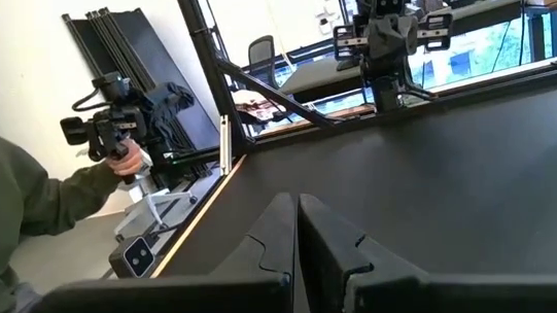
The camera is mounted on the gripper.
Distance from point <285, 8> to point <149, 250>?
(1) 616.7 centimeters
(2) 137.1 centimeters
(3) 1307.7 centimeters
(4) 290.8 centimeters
(4) 290.8 centimeters
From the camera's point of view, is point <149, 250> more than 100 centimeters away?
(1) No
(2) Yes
(1) No
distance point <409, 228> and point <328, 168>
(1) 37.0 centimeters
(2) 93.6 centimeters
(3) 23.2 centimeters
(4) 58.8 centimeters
(3) 23.2 centimeters
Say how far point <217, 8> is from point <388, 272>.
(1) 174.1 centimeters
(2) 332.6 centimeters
(2) 332.6 centimeters
